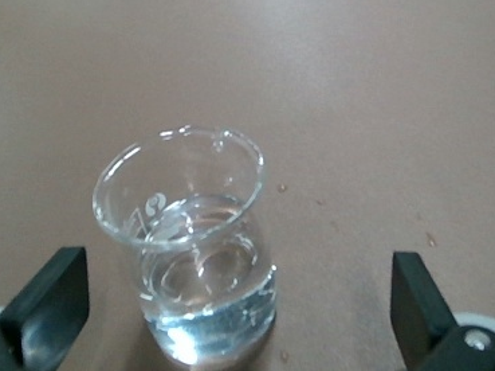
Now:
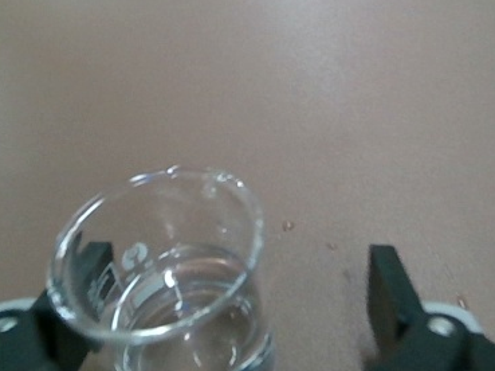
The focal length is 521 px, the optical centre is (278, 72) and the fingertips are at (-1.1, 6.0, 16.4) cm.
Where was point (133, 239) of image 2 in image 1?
[154, 190]
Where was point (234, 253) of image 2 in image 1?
[239, 198]
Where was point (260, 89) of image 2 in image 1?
[252, 76]
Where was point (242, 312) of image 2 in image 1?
[245, 250]
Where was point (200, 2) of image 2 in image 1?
[192, 1]
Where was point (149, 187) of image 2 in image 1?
[166, 143]
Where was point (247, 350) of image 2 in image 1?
[250, 280]
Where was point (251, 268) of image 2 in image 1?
[252, 201]
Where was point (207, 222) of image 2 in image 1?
[215, 174]
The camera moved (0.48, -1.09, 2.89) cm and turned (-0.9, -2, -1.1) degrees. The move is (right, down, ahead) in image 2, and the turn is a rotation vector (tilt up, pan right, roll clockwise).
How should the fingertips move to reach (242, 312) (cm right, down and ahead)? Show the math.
Match in image 1: (245, 250)
Lens distortion: small
Corrected for the turn = (245, 250) rotated by (0.9, 2, 1.1) degrees = (260, 240)
Shift in y = 240 − 312 = -72 px
Pixels from centre = 240 − 72 = 168 px
Depth = (focal length × move down − pixels from centre × move ahead) ÷ shift = (521 × (-1.09) − 168 × 2.89) ÷ (-72) = (-567.89 − 485.52) ÷ (-72) = -1053.41 ÷ (-72) = 14.6 cm
Right of the camera = (x − centre x) × depth ÷ focal length = (242 − 278) × 14.6 ÷ 521 = -1.0 cm
Down from the camera = (y − centre y) × depth ÷ focal length = (312 − 72) × 14.6 ÷ 521 = 6.7 cm
From the fingertips = (right, down, depth) − fingertips = (-1.0, 6.7, 14.6) − (-1.1, 6.0, 16.4) = (0.1, 0.7, -1.8) cm
Would closing now pinch that exact spot? yes
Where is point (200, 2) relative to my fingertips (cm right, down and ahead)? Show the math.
Match in image 1: (192, 1)
Lens distortion: small
Corrected for the turn = (192, 1) rotated by (0.9, 2, 1.1) degrees = (212, -8)
Shift in x = 212 − 200 = 12 px
Pixels from centre = 212 − 278 = -66 px
Depth = (focal length × move right − pixels from centre × move ahead) ÷ shift = (521 × 0.48 − (-66) × 2.89) ÷ 12 = (250.08 − (-190.74)) ÷ 12 = 440.82 ÷ 12 = 36.7 cm
Right of the camera = (x − centre x) × depth ÷ focal length = (200 − 278) × 36.7 ÷ 521 = -5.5 cm
Down from the camera = (y − centre y) × depth ÷ focal length = (2 − 72) × 36.7 ÷ 521 = -4.9 cm
From the fingertips = (right, down, depth) − fingertips = (-5.5, -4.9, 36.7) − (-1.1, 6.0, 16.4) = (-4.4, -10.9, 20.3) cm
Would closing now pinch that exact spot? no
